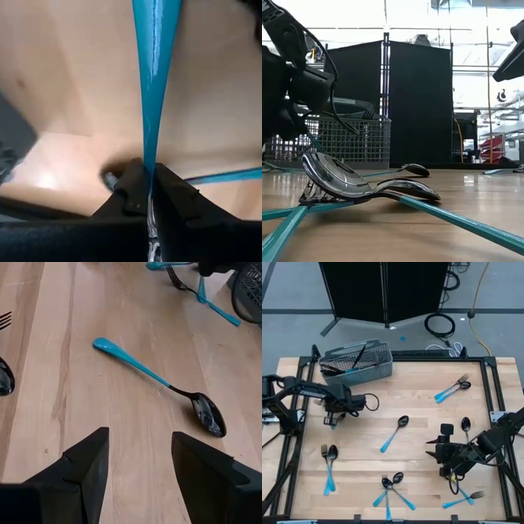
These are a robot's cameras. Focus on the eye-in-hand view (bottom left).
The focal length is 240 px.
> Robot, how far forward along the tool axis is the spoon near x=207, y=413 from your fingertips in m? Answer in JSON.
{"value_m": 0.158}
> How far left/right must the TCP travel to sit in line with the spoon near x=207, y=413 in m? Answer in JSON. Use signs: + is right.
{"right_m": 0.093}
